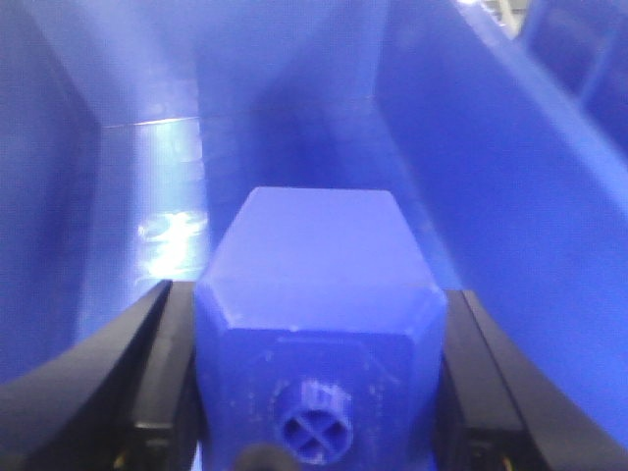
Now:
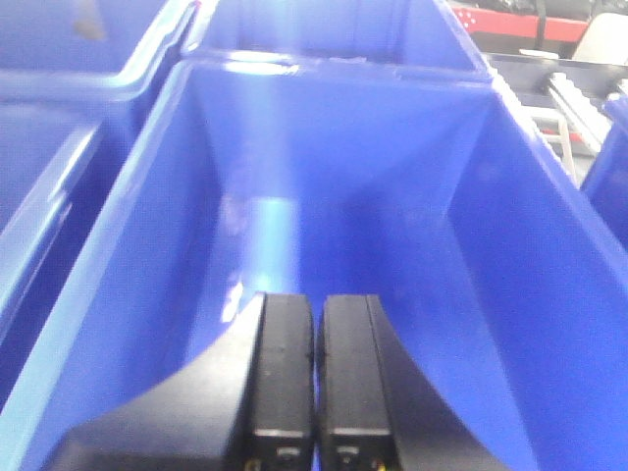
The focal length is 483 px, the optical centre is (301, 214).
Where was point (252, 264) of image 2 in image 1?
[149, 204]
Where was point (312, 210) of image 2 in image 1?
[215, 123]
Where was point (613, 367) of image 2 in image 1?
[577, 255]
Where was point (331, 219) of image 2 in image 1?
[239, 130]
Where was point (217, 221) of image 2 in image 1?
[98, 159]
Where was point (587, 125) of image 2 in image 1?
out of view
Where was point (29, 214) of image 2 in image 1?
out of view
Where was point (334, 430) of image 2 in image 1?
moved
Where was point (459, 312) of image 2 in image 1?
hidden
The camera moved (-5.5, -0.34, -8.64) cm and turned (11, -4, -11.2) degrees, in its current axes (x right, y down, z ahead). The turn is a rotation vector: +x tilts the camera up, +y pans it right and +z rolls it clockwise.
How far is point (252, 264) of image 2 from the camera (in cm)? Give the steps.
Match in image 1: (149, 204)
Lens distortion: small
Corrected for the turn = (149, 204) rotated by (-11, 4, 11.2) degrees = (180, 270)
Disparity in x = 180 − 252 = -72 px
Pixels from centre = 180 − 301 = -121 px
Depth = (focal length × move right − pixels from centre × move ahead) / disparity = (483 × (-5.5) − (-121) × (-8.64)) / (-72) = (-2656.5 − 1045.44) / (-72) = -3701.94 / (-72) = 51.4 cm
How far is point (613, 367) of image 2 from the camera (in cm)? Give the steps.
Match in image 1: (577, 255)
Lens distortion: small
Corrected for the turn = (577, 255) rotated by (-11, 4, 11.2) degrees = (614, 417)
Disparity in y = 417 − 367 = 50 px
Pixels from centre = 417 − 214 = 203 px
Depth = (focal length × move down − pixels from centre × move ahead) / disparity = (483 × (-0.34) − 203 × (-8.64)) / 50 = (-164.22 − (-1753.92)) / 50 = 1589.7 / 50 = 31.8 cm
